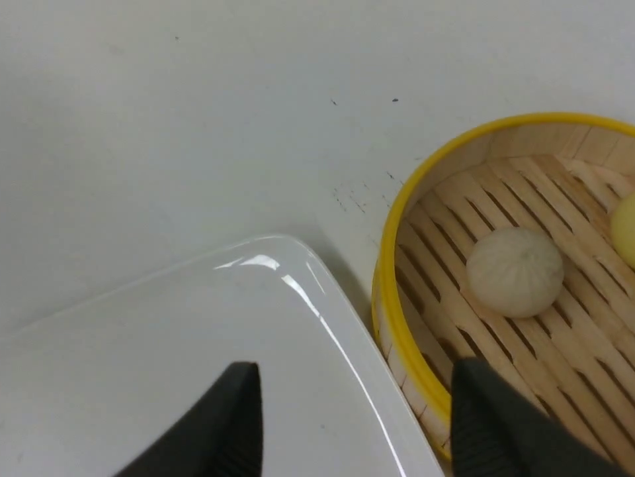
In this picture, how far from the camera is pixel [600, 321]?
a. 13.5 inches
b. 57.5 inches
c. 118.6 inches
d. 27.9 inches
a
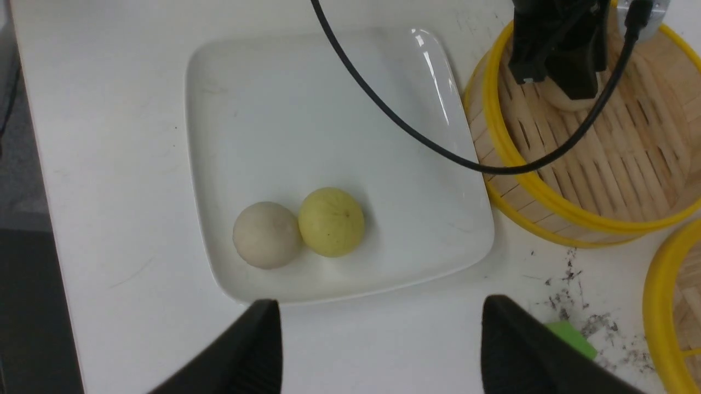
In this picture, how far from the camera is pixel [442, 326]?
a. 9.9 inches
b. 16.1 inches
b
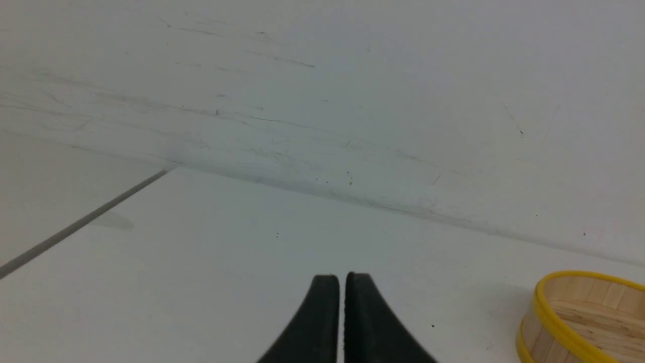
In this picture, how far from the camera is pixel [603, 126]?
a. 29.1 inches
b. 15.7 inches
a
